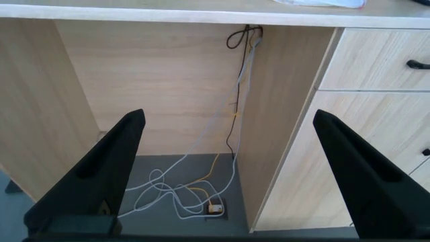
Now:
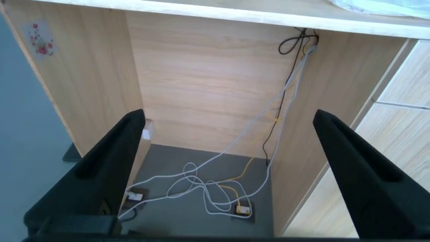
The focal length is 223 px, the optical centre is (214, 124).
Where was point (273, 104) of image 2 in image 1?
[229, 99]
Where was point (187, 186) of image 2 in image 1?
[155, 195]
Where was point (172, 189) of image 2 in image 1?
[139, 201]
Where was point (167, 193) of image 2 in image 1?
[135, 206]
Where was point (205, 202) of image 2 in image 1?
[176, 208]
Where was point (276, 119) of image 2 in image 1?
[235, 113]
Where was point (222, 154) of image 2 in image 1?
[187, 156]
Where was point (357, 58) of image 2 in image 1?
[297, 48]
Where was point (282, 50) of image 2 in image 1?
[230, 45]
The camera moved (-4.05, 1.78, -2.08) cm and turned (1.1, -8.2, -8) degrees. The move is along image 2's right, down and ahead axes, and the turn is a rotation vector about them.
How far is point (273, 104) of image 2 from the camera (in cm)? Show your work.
Same point in image 1: (229, 99)
Lens distortion: small
With the camera's turn undone = (229, 99) rotated by (-1.1, 8.2, 8) degrees = (265, 107)
Shift in x = 265 − 273 = -8 px, too small to triangulate
Estimated depth ≈ 102.9 cm
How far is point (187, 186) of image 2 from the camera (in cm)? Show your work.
Same point in image 1: (155, 195)
Lens distortion: small
With the camera's turn undone = (155, 195) rotated by (-1.1, 8.2, 8) degrees = (179, 191)
Shift in x = 179 − 187 = -8 px, too small to triangulate
Estimated depth ≈ 116.4 cm
